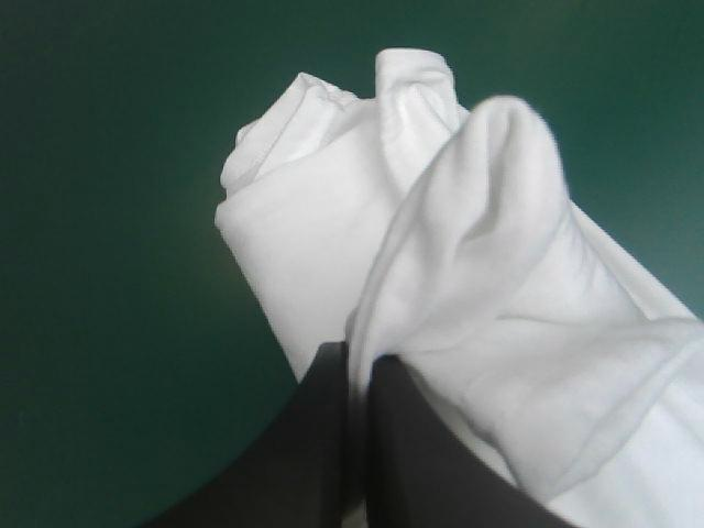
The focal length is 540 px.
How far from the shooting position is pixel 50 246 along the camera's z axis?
0.31 m

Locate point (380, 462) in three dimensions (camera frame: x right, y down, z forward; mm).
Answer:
(4, 33, 80)

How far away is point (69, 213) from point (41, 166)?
0.04 m

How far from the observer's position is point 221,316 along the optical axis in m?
0.27

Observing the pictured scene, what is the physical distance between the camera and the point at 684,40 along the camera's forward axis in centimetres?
23.2

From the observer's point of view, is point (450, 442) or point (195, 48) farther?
point (195, 48)

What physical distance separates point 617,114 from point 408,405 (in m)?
0.19

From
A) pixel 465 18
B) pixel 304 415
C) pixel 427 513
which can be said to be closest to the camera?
pixel 427 513

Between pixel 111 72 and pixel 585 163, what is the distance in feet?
0.87

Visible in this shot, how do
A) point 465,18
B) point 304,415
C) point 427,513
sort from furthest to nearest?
1. point 465,18
2. point 304,415
3. point 427,513

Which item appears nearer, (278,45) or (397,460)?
(397,460)

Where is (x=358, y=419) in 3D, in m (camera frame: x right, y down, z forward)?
(0.001, 0.036, 0.108)

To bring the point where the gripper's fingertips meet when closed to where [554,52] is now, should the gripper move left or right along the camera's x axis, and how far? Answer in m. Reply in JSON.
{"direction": "right", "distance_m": 0.091}

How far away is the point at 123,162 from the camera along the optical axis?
306 millimetres

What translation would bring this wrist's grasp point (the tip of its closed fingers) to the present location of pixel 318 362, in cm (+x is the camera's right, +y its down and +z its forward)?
(-0.8, -0.8, -1.6)

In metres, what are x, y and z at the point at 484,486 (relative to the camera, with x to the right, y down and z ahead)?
(0.017, 0.031, 0.069)

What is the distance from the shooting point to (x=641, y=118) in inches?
9.03

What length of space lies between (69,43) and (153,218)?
13.7 cm

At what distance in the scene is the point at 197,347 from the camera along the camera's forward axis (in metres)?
0.27

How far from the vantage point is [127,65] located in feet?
1.05

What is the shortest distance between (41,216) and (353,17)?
208 mm

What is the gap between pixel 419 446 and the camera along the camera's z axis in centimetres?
7.9

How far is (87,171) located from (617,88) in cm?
27.6

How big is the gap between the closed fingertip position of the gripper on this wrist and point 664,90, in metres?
0.19

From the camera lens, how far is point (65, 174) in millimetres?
316

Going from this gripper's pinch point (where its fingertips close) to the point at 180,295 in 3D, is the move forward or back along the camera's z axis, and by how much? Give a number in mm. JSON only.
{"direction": "forward", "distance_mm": 154}

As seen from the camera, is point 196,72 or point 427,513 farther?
point 196,72
